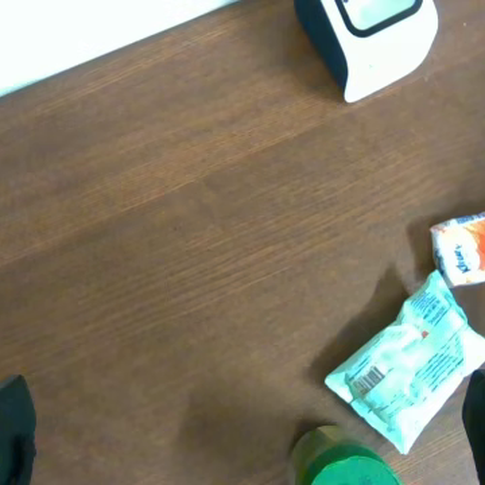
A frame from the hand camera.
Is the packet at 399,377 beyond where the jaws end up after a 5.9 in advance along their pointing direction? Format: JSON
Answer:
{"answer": true}
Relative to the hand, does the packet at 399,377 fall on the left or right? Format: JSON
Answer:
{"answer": "right"}
